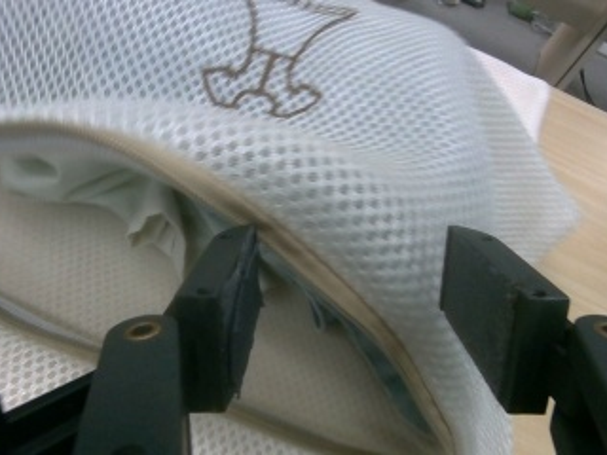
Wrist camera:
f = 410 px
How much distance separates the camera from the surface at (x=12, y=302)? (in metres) 0.178 m
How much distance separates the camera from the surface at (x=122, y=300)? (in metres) 0.187 m
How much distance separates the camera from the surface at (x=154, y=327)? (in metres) 0.069 m
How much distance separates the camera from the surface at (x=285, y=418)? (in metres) 0.174 m
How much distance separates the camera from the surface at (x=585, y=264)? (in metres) 0.265 m
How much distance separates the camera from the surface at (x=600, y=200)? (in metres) 0.305 m
